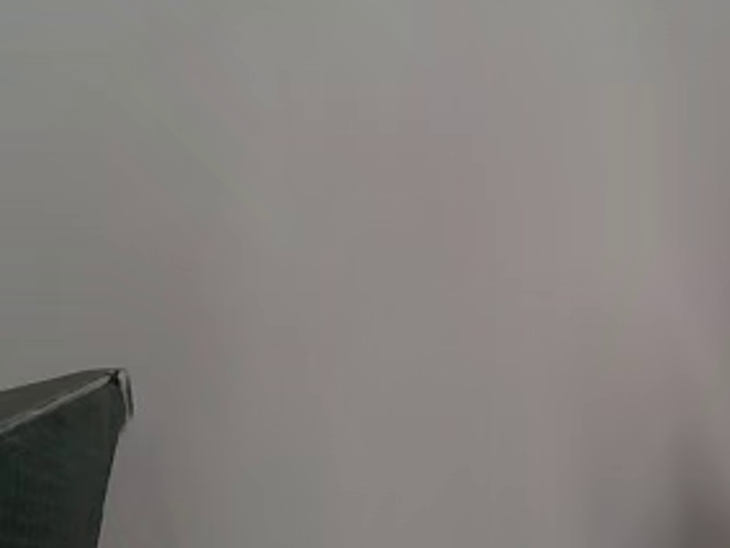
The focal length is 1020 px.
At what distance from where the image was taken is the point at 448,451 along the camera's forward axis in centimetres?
11.3

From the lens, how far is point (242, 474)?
0.108 metres

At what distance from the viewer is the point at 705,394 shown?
0.121 m

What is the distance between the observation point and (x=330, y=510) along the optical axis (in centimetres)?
10.7

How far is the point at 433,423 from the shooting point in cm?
11.6

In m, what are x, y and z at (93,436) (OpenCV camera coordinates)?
(-0.024, 0.014, 0.089)

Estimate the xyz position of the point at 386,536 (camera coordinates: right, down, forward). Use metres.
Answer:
(0.002, 0.028, 0.106)

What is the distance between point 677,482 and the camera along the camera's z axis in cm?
11.2

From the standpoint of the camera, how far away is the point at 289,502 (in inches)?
4.20

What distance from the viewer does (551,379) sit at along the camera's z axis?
121mm

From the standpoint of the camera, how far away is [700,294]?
0.132 meters

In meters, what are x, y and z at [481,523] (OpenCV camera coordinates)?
(0.013, 0.027, 0.108)

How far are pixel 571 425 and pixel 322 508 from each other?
3.1 centimetres
